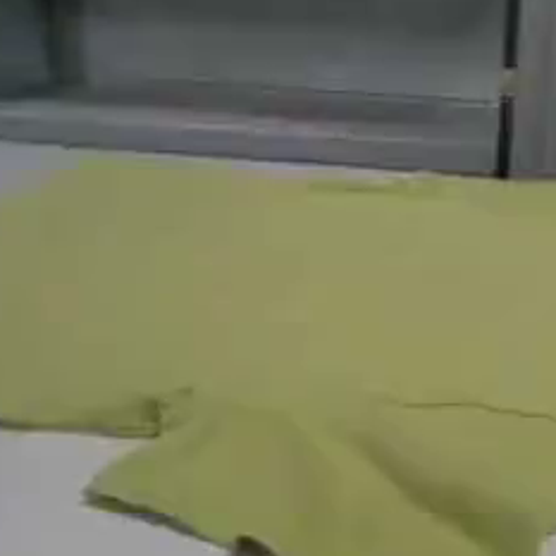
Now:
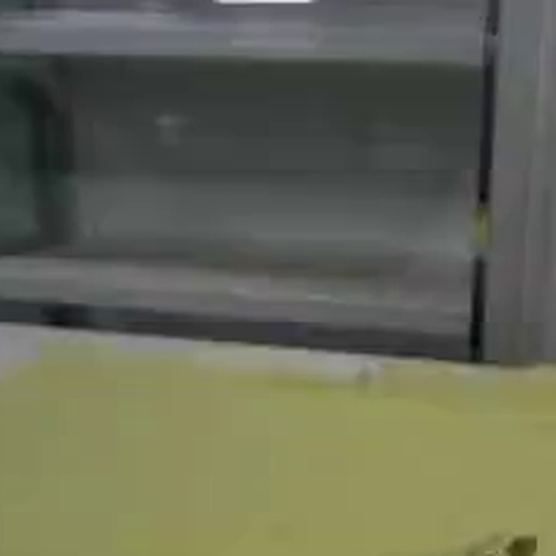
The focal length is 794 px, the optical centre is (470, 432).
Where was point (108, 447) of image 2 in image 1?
[165, 238]
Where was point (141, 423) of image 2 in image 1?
[193, 220]
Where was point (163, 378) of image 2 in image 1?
[206, 185]
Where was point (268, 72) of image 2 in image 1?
out of view
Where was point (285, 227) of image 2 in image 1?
[301, 69]
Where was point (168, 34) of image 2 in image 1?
out of view
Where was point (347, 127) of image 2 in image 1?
out of view
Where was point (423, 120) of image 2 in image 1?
out of view
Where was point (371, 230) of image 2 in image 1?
[390, 71]
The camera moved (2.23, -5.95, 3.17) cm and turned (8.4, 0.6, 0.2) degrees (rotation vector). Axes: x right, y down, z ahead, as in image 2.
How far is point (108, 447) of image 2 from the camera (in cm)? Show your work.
Match in image 1: (165, 238)
Lens distortion: small
Corrected for the turn = (165, 238) rotated by (-8.4, -0.6, -0.2) degrees = (163, 358)
Parallax in y = 358 - 447 = -89 px
Pixels from centre = 358 - 432 = -74 px
Depth = (focal length * move down - pixels from centre * move ahead) / parallax = (794 * (-5.95) - (-74) * 3.17) / (-89) = (-4724.3 - (-234.58)) / (-89) = -4489.72 / (-89) = 50.4 cm
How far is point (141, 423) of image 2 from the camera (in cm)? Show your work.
Match in image 1: (193, 220)
Lens distortion: small
Corrected for the turn = (193, 220) rotated by (-8.4, -0.6, -0.2) degrees = (191, 341)
Parallax in y = 341 - 423 = -82 px
Pixels from centre = 341 - 432 = -91 px
Depth = (focal length * move down - pixels from centre * move ahead) / parallax = (794 * (-5.95) - (-91) * 3.17) / (-82) = (-4724.3 - (-288.47)) / (-82) = -4435.83 / (-82) = 54.1 cm
